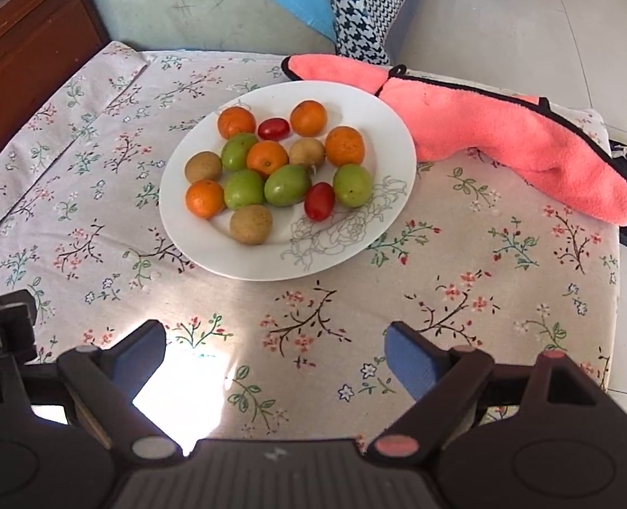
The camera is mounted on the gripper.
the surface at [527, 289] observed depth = 25.7 centimeters
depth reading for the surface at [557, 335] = 23.6 centimeters
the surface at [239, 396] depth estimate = 24.1 centimeters
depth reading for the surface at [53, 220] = 33.5 centimeters
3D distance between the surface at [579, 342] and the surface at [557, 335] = 1.9 centimeters
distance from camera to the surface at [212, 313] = 27.1 centimeters
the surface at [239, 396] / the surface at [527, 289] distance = 20.2 centimeters
